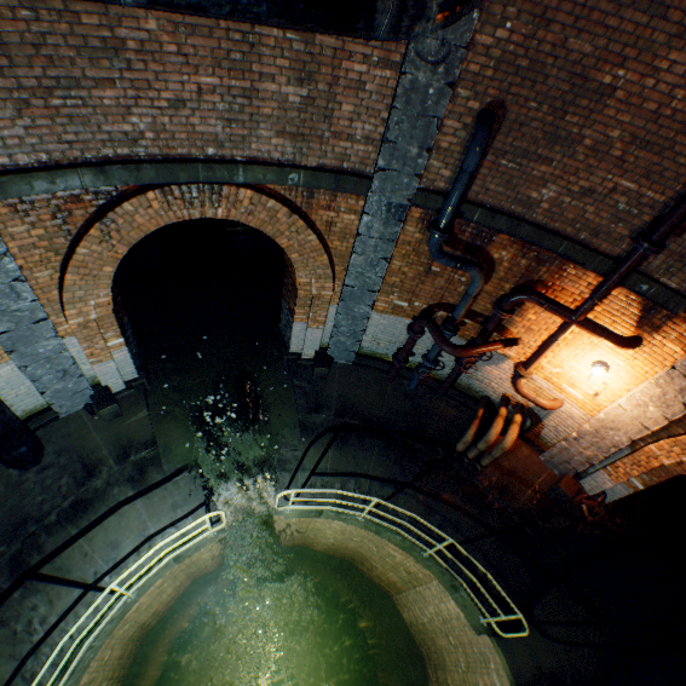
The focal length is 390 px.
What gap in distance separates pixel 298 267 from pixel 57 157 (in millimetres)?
3714

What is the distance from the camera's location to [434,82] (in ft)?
15.7

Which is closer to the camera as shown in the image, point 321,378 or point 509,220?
point 509,220

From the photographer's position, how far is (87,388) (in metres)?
7.15

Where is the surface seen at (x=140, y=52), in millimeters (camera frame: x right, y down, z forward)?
(-2151, -3084, 4239)

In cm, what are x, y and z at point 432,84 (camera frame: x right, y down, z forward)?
(109, -313, 481)

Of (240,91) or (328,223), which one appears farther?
(328,223)

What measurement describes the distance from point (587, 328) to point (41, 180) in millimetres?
7786

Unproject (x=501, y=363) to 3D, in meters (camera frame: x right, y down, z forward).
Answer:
(3.32, 0.45, 8.08)

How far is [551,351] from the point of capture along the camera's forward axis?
23.9 ft

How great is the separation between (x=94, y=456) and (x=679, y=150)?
10080mm

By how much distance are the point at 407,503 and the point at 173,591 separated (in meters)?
6.33

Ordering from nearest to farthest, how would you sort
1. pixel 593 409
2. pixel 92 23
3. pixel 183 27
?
pixel 92 23 < pixel 183 27 < pixel 593 409

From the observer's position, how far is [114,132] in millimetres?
4676

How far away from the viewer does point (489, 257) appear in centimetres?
663

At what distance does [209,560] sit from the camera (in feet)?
31.7

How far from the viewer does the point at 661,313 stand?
5.87 m

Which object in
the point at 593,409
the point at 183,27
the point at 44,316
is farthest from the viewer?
the point at 593,409

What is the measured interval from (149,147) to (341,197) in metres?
2.71

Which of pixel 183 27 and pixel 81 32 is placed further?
pixel 183 27

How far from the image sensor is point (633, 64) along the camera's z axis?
4457 millimetres

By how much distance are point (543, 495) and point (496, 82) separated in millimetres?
7823

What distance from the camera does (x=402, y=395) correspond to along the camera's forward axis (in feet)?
30.3
